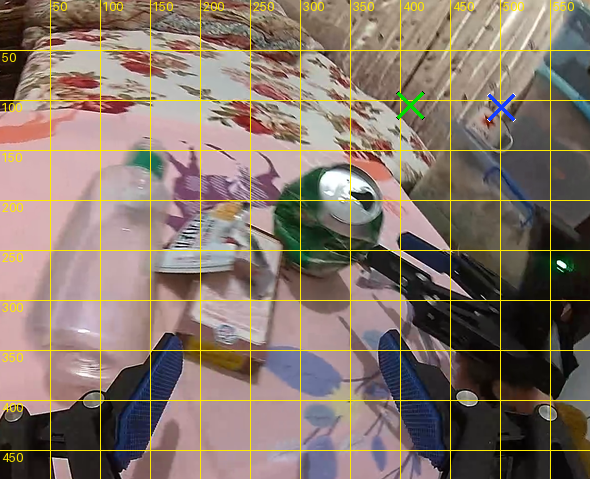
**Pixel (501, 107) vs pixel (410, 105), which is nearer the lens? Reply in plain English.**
Pixel (501, 107), it seems.

